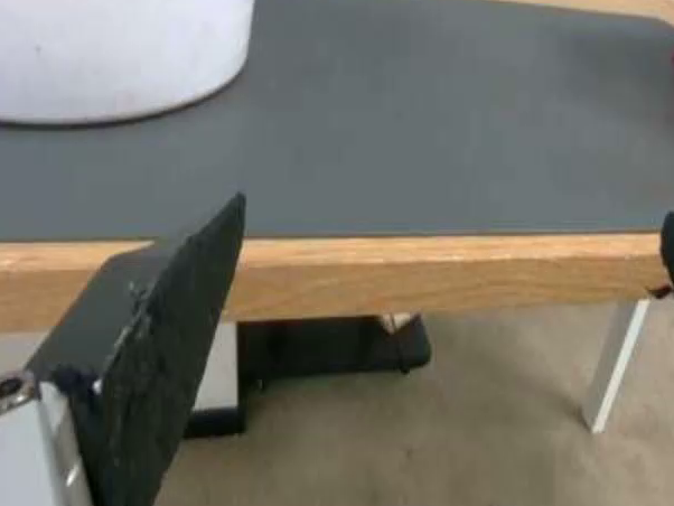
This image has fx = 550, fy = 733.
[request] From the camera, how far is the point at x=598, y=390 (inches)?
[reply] 47.2 inches.
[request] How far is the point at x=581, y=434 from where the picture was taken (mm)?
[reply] 1200 millimeters.
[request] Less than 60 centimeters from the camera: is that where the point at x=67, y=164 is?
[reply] Yes.
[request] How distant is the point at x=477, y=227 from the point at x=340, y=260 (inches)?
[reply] 2.8 inches.
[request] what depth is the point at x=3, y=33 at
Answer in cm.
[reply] 27.1 centimeters.
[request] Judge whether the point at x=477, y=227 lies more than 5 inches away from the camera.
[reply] Yes.
